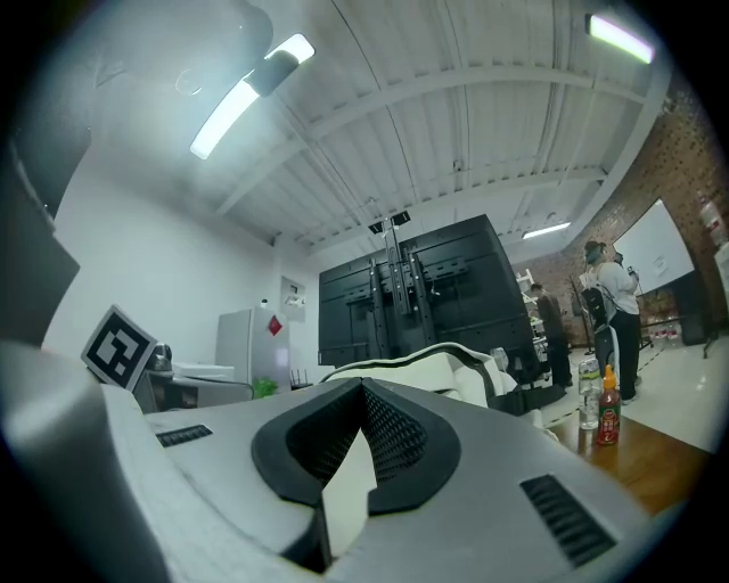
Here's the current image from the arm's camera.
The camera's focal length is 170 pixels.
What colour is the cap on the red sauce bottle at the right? Orange
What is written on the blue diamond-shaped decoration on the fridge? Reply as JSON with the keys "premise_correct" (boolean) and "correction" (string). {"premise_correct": false, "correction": "The diamond-shaped decoration is red, not blue."}
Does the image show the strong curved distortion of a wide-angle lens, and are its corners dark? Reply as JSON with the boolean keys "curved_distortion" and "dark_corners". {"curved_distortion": true, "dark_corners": true}
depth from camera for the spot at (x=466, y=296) 75.1 cm
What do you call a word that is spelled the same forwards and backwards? A palindrome
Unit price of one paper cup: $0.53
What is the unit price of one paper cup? $0.53
